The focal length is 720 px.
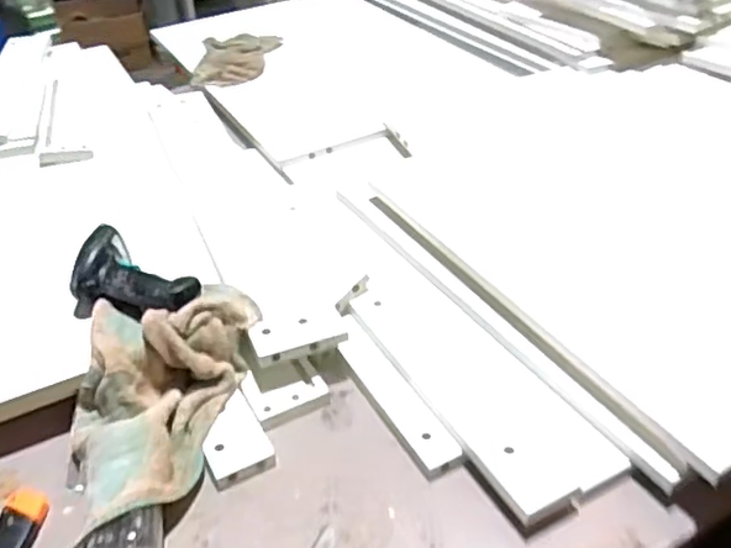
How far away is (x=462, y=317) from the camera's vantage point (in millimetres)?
821

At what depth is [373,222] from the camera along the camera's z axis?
95.7cm

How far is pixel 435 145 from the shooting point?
3.715ft

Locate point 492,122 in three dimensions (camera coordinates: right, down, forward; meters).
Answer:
(0.206, -0.247, 1.166)

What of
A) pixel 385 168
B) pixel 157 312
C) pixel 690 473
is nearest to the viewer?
pixel 690 473

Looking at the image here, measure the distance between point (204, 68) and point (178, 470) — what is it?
2.999 feet

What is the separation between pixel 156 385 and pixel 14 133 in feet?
1.900

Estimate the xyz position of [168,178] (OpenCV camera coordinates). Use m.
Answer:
(-0.297, -0.144, 1.065)

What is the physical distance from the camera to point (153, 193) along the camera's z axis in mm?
1031

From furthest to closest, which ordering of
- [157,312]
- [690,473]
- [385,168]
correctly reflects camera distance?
[385,168] → [157,312] → [690,473]

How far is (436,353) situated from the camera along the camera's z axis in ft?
2.574

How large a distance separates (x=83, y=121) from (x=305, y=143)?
0.362 metres

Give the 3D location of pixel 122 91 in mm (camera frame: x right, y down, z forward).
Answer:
(-438, -329, 1269)

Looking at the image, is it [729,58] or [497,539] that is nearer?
[497,539]

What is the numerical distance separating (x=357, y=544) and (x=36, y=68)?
1101mm

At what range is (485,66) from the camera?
1.360 meters

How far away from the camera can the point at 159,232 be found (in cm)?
93.9

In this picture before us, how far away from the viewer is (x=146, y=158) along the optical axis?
1093 mm

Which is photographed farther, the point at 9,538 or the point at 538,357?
the point at 538,357

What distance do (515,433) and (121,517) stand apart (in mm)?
364

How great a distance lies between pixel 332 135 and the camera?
3.891ft

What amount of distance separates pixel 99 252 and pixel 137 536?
327mm
